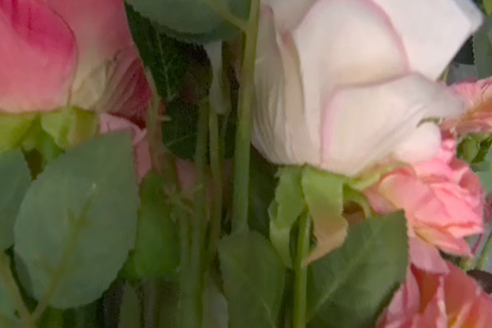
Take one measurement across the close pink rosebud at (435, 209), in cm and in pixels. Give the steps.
Physical size ≈ 3.9 cm
Edges: (408, 165), (463, 255)
Size in the image = sqrt((463 - 408)^2 + (255 - 165)^2) = 105 px
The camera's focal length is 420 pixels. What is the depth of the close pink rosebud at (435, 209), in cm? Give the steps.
Depth = focal length * physical size / size in the image = 420 * 3.9 / 105 = 15.6 cm
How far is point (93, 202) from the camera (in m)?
0.12
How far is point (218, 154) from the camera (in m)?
0.14
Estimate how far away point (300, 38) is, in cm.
11.3
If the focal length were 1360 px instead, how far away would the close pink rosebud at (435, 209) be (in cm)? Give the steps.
Depth = focal length * physical size / size in the image = 1360 * 3.9 / 105 = 50.5 cm
